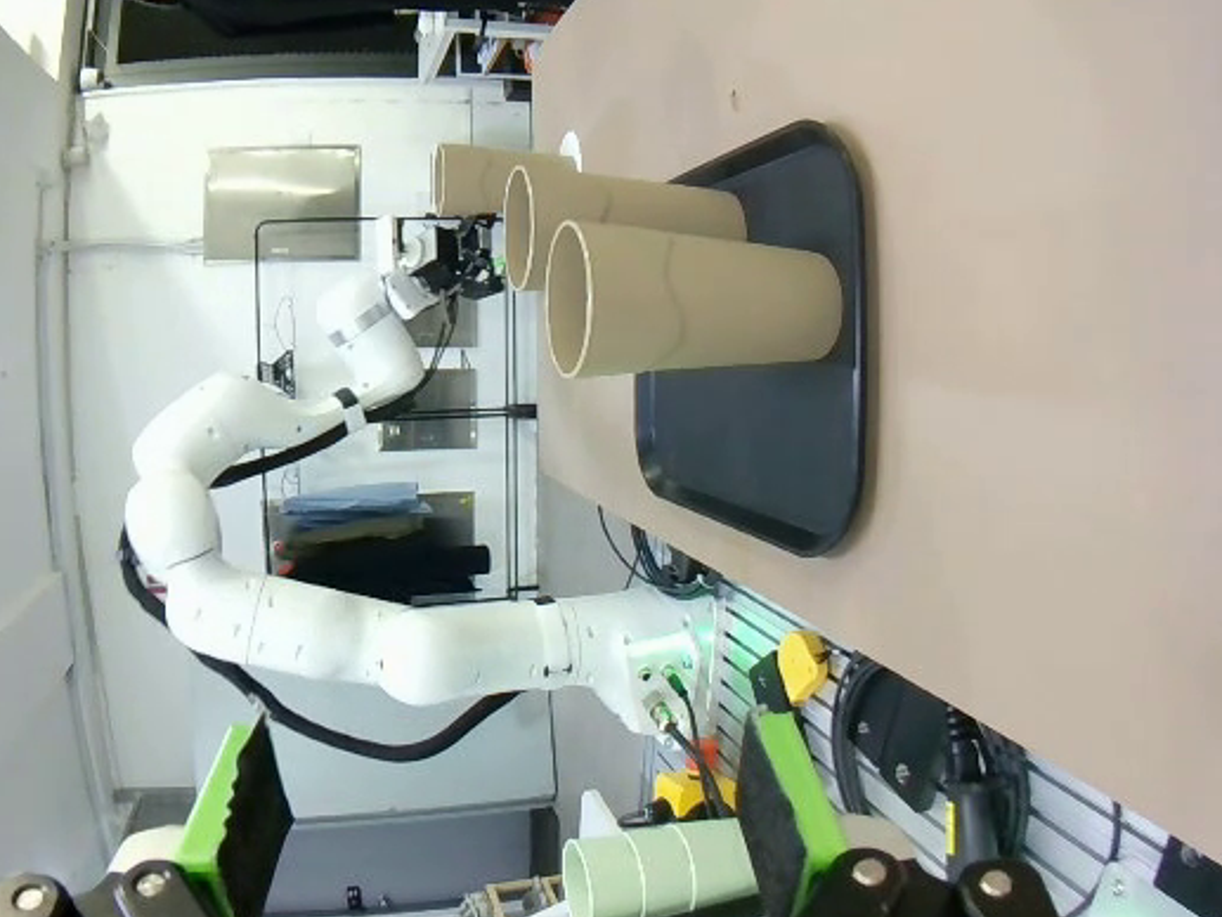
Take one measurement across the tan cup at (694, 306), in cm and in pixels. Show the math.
True size ~ 7.1 cm
Edges: (694, 237), (694, 367)
Size in pixels = 367 - 237 = 130 px
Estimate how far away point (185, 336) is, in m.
4.042
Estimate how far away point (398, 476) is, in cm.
421.6
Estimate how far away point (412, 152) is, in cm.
412.5
